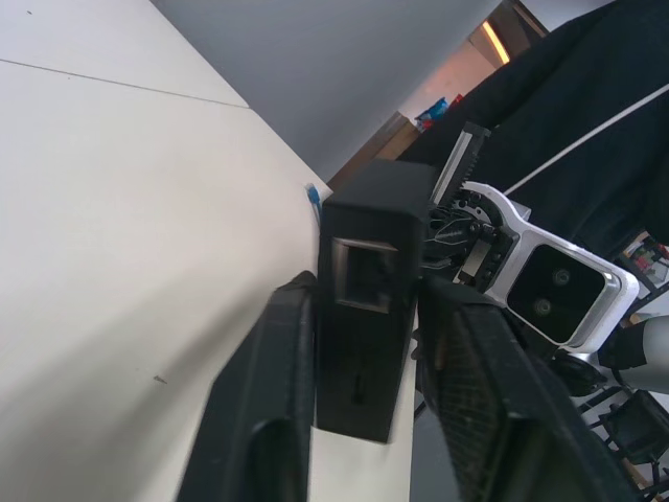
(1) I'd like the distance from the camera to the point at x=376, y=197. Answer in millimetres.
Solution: 86 millimetres
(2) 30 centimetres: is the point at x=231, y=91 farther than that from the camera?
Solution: yep
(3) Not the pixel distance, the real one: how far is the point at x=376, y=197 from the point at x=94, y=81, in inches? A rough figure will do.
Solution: 13 inches
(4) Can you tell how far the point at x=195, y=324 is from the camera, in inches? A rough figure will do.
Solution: 9 inches
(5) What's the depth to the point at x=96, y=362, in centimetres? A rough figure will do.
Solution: 17 centimetres
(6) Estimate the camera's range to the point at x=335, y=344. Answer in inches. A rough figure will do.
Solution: 4 inches
